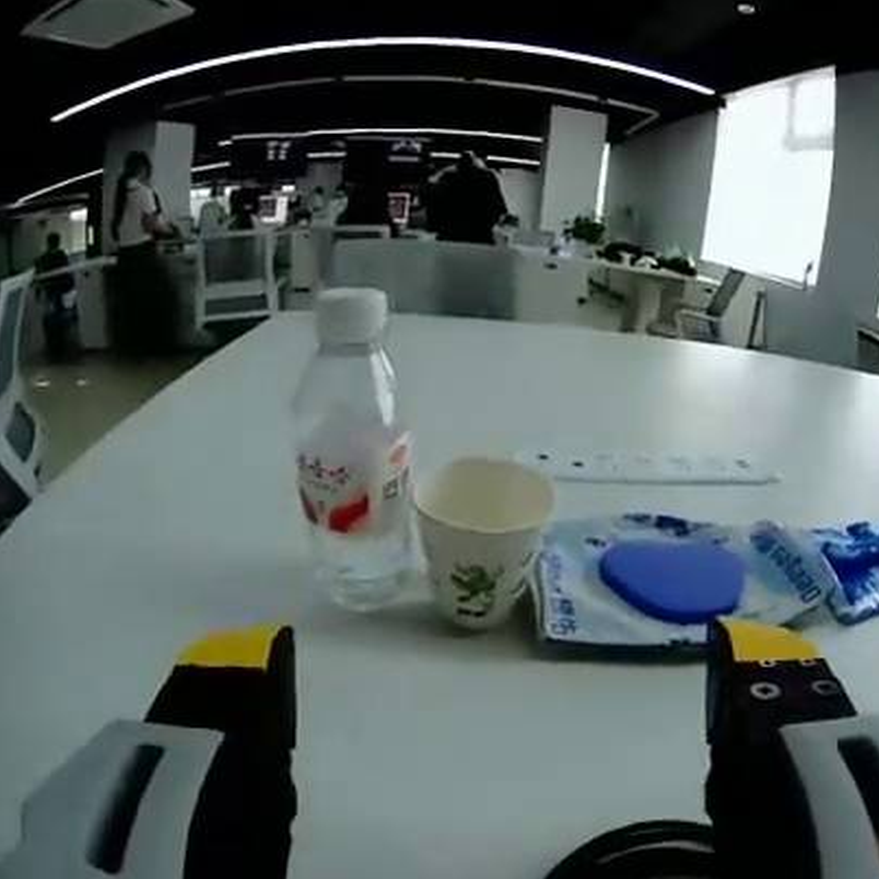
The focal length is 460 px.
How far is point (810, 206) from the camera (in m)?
2.56
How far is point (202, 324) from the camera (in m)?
2.15
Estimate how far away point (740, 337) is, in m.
3.37
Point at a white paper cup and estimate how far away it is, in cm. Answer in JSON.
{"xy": [484, 508], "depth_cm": 25.2}
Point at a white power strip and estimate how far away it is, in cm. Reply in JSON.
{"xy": [571, 464], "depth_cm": 42.7}
